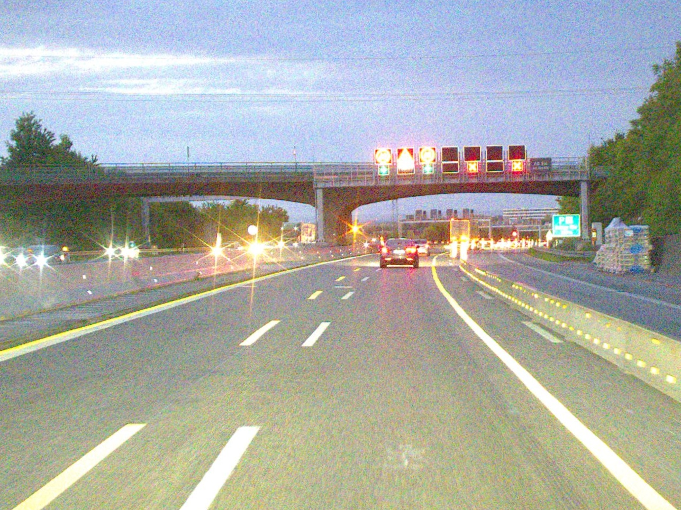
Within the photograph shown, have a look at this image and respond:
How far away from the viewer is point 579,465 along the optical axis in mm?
11971

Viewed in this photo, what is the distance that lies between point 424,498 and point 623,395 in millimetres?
6907

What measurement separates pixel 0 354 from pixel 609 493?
13.4 meters

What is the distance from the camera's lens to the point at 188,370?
2006 centimetres

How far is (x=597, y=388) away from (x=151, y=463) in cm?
684

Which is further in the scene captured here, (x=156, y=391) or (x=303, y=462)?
(x=156, y=391)

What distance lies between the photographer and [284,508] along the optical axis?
1014cm

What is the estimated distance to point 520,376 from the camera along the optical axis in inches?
767

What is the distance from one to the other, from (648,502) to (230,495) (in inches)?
95.9

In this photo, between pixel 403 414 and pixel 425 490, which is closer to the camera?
pixel 425 490

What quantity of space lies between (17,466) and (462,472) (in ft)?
9.57

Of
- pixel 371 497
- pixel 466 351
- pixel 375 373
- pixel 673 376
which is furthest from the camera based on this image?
pixel 466 351

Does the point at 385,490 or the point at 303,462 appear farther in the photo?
the point at 303,462

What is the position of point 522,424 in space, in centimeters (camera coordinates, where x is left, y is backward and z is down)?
(-146, -1456, 136)

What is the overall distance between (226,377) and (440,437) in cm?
583

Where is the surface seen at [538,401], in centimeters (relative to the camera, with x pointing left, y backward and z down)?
(-182, -1662, 134)

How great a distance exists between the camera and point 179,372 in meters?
20.0

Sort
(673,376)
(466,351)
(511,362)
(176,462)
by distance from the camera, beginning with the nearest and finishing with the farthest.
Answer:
(176,462) → (673,376) → (511,362) → (466,351)

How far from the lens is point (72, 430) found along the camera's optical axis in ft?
46.2

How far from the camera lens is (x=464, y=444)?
43.5ft

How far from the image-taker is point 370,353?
23.3 m

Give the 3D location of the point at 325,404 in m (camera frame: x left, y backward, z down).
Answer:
(0.14, -16.43, 1.34)

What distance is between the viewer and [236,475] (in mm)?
11543
